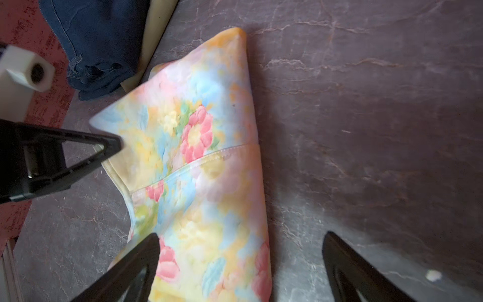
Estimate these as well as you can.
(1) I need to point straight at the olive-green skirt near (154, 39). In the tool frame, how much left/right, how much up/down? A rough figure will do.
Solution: left by 14 cm, then up by 11 cm
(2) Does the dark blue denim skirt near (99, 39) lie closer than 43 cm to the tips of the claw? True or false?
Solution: true
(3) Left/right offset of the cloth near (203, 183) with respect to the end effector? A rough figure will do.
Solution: left by 3 cm
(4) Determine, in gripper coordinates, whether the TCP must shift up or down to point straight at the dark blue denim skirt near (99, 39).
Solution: up
